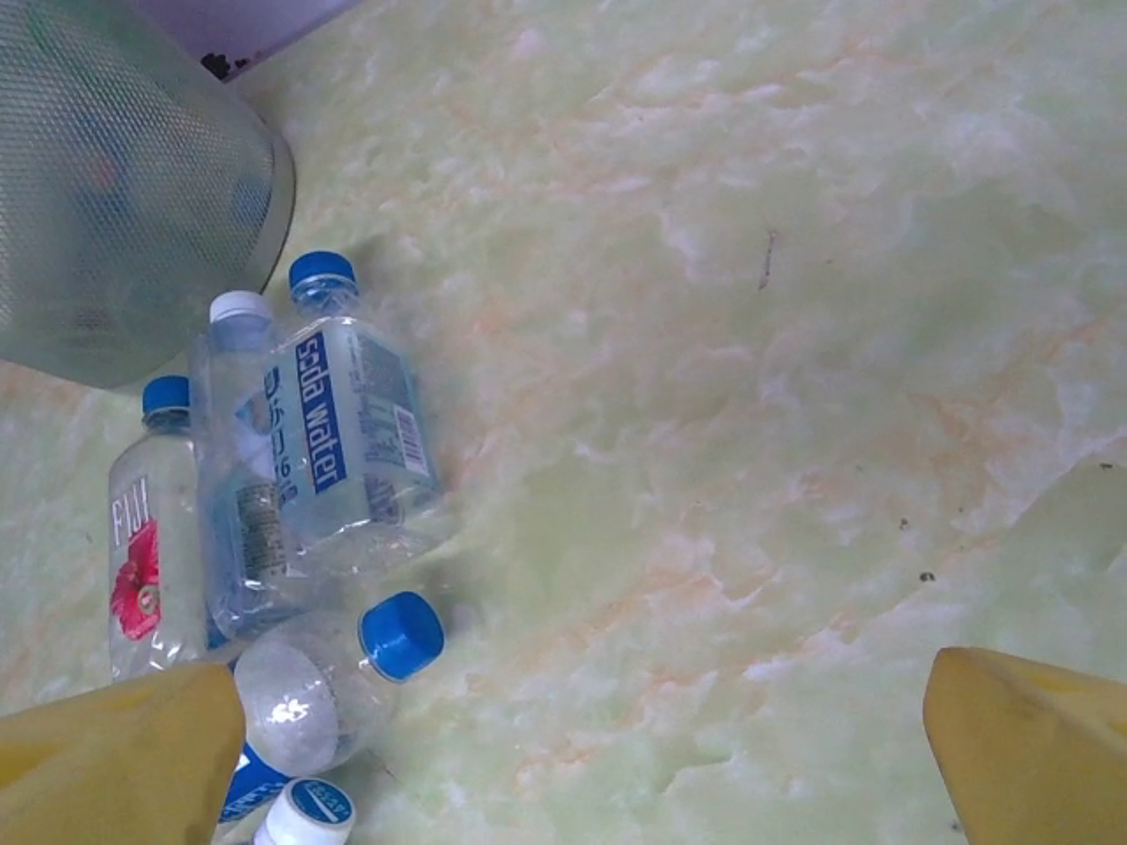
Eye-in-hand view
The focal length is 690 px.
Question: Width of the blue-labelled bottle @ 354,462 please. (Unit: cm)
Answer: 6.3 cm

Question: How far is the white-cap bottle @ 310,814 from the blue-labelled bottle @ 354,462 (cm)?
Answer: 12.9 cm

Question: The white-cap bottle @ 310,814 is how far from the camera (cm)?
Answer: 24.7 cm

